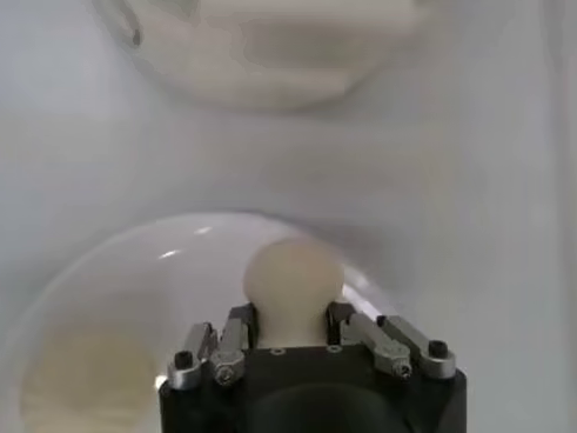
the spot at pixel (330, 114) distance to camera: 0.351 meters
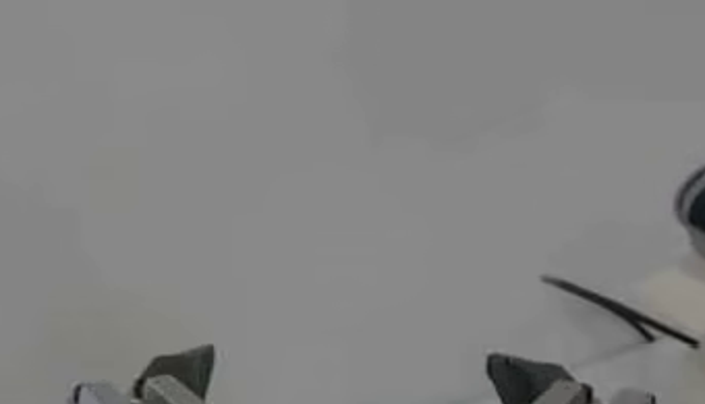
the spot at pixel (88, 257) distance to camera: 0.655 meters
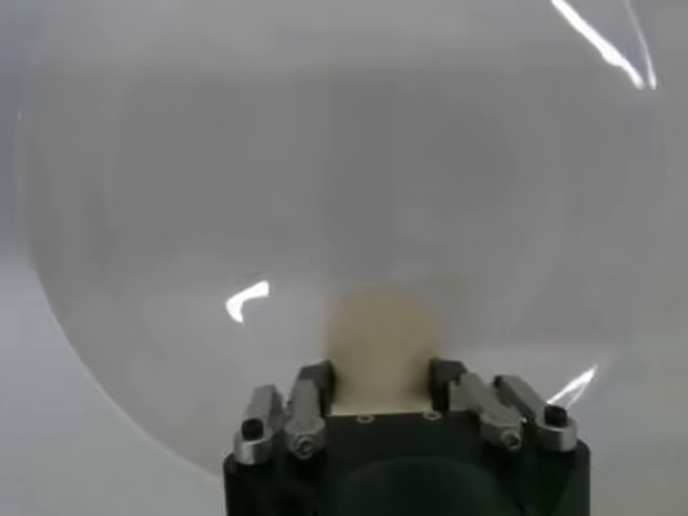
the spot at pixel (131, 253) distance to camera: 0.238 meters
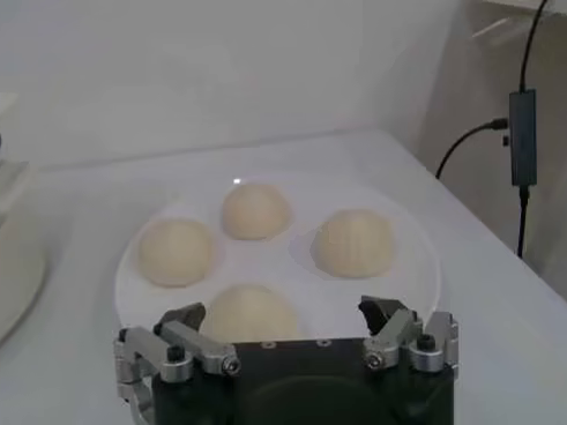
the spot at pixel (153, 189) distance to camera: 0.559 meters
